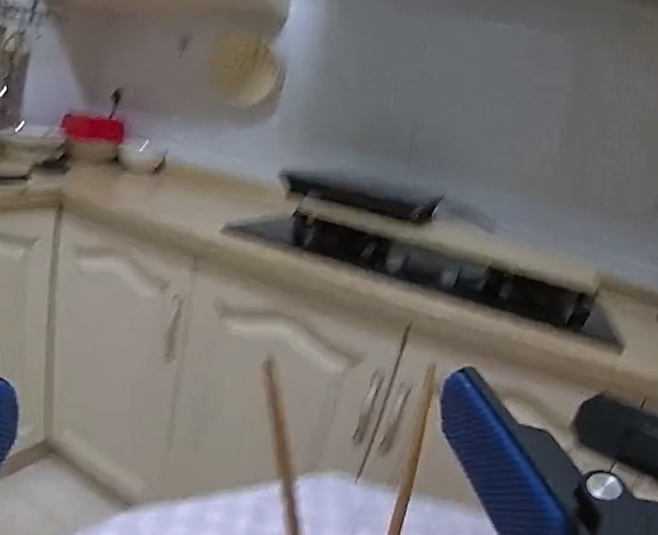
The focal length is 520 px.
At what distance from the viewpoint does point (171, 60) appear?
154.6 centimetres

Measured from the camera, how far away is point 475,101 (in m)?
1.237

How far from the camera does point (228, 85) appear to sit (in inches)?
57.37

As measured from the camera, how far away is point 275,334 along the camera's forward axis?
2.924ft

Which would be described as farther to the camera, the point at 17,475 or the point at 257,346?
the point at 17,475

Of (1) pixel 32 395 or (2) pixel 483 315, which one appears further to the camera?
(1) pixel 32 395

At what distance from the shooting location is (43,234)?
40.84 inches

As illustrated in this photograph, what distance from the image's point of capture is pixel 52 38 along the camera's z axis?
4.714 feet

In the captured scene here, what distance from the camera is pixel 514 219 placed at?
1251mm

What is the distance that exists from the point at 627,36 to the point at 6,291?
63.29 inches

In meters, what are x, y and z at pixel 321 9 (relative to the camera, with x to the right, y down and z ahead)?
(0.002, -0.722, 1.338)

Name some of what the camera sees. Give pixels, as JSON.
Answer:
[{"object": "chopsticks", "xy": [291, 510]}]

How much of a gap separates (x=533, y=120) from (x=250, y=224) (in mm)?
742

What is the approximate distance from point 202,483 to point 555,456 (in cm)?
107.2

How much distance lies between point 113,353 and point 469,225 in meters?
0.904

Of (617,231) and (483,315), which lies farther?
(617,231)

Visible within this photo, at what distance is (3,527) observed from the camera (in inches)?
37.19

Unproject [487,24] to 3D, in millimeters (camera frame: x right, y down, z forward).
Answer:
(432, -602, 1184)
